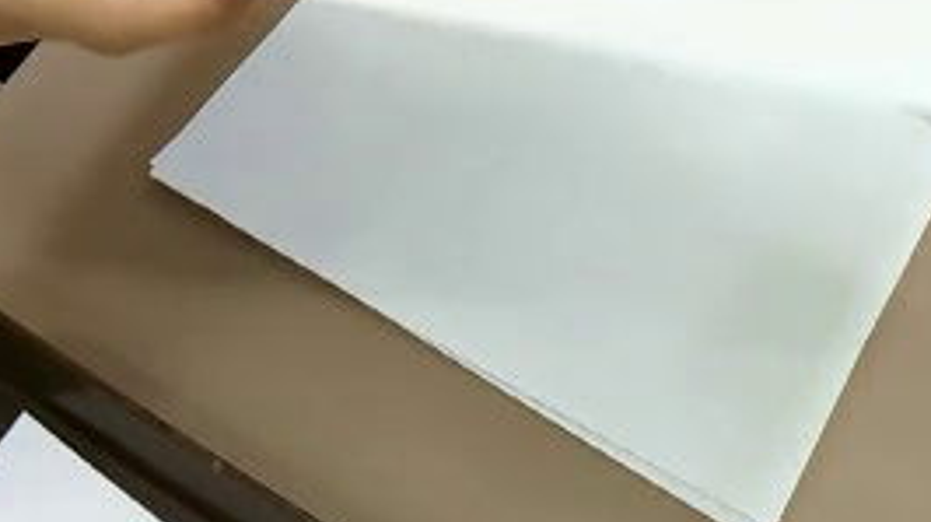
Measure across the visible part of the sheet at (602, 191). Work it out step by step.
True span ~ 29.4 cm
Opposite edges: (293, 10), (864, 345)
Span in the image = sqrt((864 - 293)**2 + (345 - 10)**2) = 662 px
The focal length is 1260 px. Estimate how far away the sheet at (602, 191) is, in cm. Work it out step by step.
Depth = focal length * true span / span in the image = 1260 * 29.4 / 662 = 56.0 cm
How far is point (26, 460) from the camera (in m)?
0.456
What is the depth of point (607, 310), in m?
0.515
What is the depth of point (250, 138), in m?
0.530
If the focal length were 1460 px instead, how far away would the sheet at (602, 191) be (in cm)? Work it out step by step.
Depth = focal length * true span / span in the image = 1460 * 29.4 / 662 = 64.8 cm
